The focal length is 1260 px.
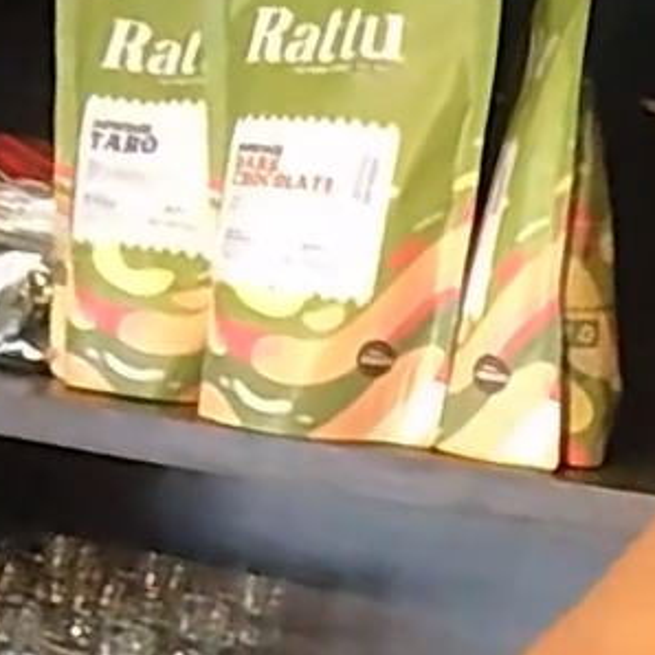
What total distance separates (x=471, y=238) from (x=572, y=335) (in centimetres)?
5.4

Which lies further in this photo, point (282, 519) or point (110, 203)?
point (282, 519)

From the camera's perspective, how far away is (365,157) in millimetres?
467

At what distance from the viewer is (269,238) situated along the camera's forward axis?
490 millimetres

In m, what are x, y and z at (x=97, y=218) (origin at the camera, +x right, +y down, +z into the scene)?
(-0.100, -0.048, 0.569)

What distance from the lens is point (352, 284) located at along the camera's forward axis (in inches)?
18.42

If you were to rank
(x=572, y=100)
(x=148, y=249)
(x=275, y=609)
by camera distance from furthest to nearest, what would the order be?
(x=275, y=609)
(x=148, y=249)
(x=572, y=100)

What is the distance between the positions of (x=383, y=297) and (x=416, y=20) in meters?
0.103

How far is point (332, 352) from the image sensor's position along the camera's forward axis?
1.549 feet

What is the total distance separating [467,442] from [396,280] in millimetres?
66

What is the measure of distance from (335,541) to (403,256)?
15.08 inches

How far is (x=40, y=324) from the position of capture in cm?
61.1

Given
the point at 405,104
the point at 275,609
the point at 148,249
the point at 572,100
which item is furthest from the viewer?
the point at 275,609

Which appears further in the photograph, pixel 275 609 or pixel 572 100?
pixel 275 609

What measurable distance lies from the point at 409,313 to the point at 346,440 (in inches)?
2.13

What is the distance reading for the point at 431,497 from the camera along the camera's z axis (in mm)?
454

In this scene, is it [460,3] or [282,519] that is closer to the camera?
[460,3]

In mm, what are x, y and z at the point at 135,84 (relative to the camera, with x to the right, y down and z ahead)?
(-86, -109, 581)

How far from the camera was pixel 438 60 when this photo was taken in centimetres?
46.2

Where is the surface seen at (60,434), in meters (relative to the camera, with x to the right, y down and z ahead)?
(-0.106, 0.043, 0.514)

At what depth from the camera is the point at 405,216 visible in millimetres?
464

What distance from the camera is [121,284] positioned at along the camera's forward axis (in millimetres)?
551

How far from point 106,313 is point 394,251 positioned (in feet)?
0.500
